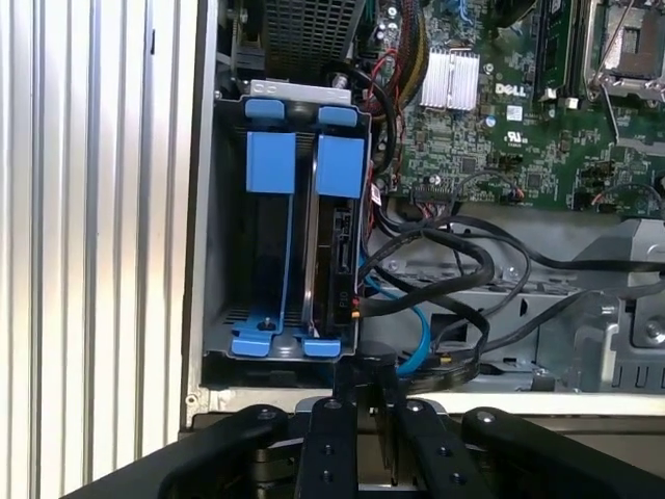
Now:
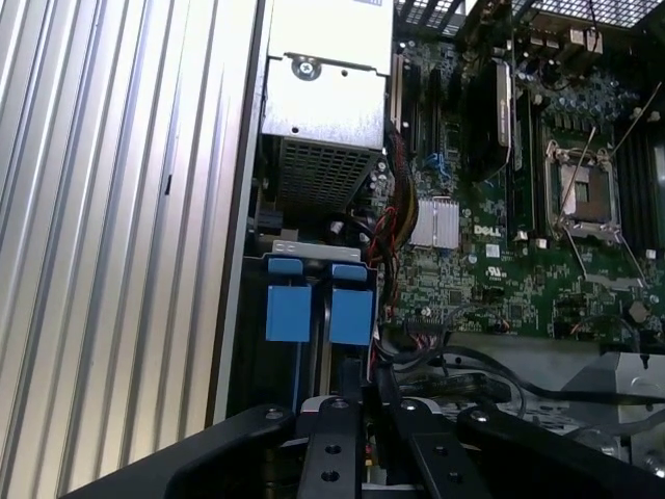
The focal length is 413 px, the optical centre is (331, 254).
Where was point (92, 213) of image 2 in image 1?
[75, 76]
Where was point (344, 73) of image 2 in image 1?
out of view
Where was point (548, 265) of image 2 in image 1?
[576, 130]
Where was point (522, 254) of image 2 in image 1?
[548, 116]
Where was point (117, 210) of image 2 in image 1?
[101, 72]
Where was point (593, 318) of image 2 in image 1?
[619, 188]
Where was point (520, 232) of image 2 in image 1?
[548, 89]
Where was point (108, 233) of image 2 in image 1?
[95, 98]
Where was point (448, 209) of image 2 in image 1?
[467, 64]
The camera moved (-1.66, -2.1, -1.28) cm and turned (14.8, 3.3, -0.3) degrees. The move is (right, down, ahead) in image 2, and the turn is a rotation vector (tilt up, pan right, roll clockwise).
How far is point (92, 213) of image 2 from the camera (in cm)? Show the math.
Match in image 1: (75, 76)
Lens distortion: small
With the camera's turn undone = (75, 76) rotated by (-14.8, -3.3, 0.3) degrees = (62, 187)
Disparity in x = 62 - 92 = -30 px
Pixels from centre = 62 - 331 = -269 px
Depth = (focal length * move right - pixels from centre * move ahead) / disparity = (413 * (-1.66) - (-269) * (-1.28)) / (-30) = (-685.58 - 344.32) / (-30) = -1029.9 / (-30) = 34.3 cm
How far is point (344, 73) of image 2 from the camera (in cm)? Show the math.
Match in image 1: out of view, so can't triangulate
Depth ≈ 21.4 cm
